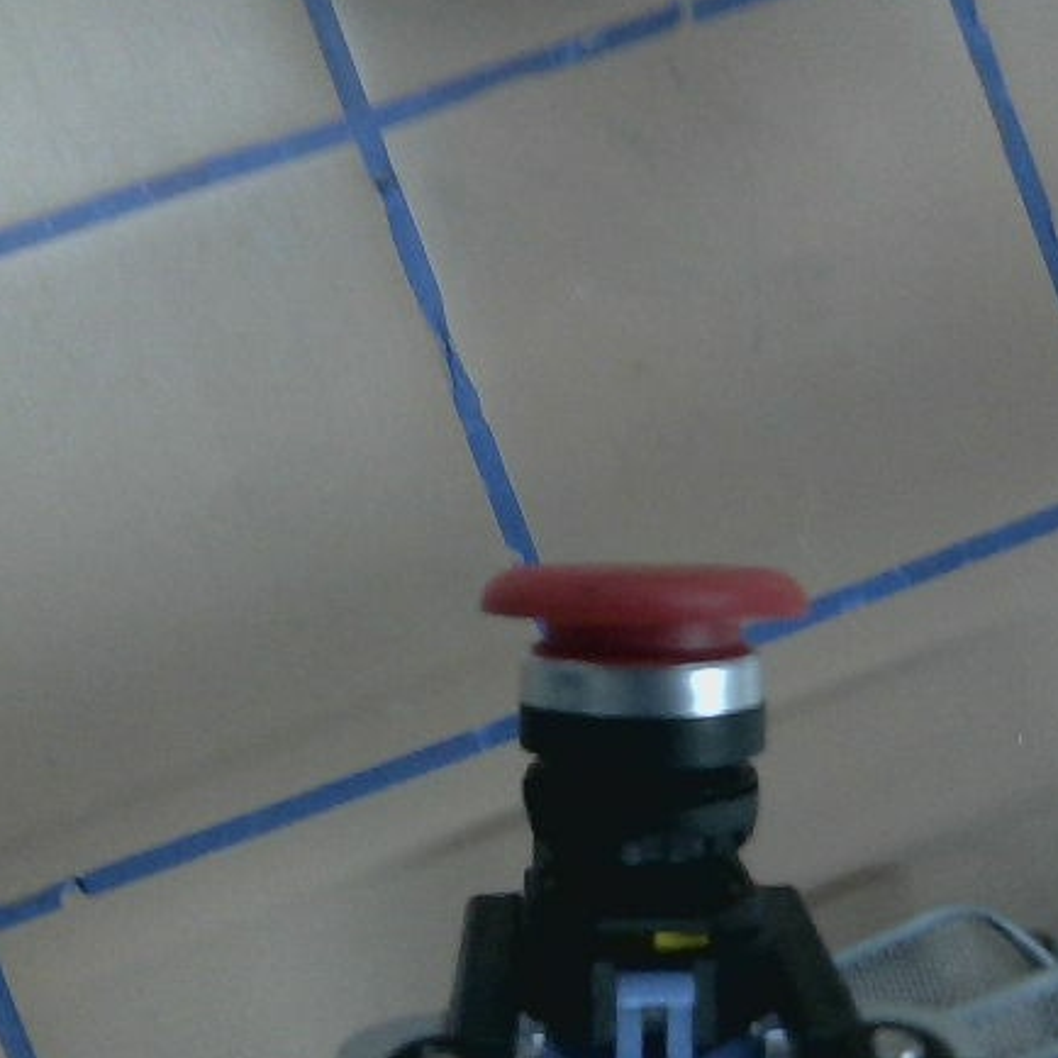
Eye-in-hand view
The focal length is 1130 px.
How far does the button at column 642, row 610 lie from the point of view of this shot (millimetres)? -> 134 millimetres
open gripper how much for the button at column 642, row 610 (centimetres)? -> 1 centimetre
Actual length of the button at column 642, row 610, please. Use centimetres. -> 4 centimetres
